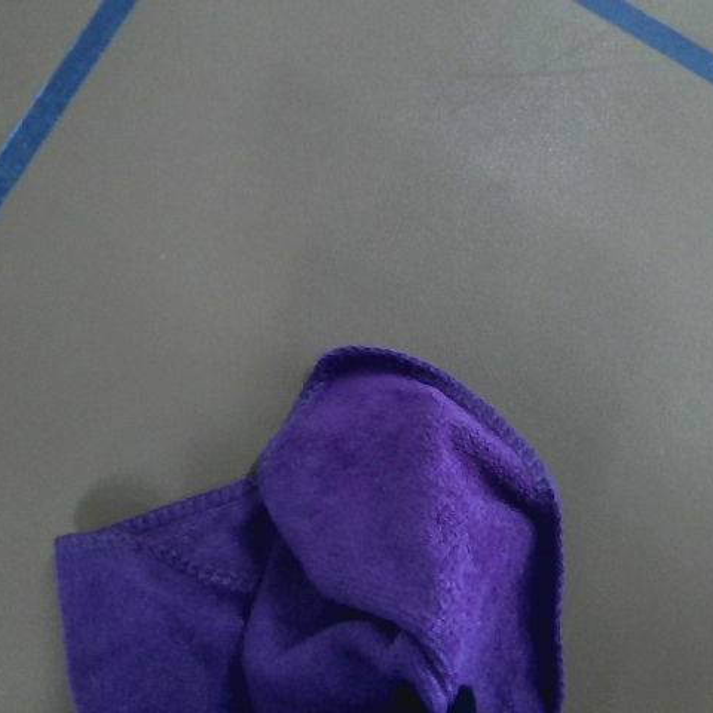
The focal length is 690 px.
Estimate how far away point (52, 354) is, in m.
0.221
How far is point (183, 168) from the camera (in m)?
0.230
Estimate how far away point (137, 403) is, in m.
0.223
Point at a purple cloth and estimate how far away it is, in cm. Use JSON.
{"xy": [378, 572], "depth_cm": 18.0}
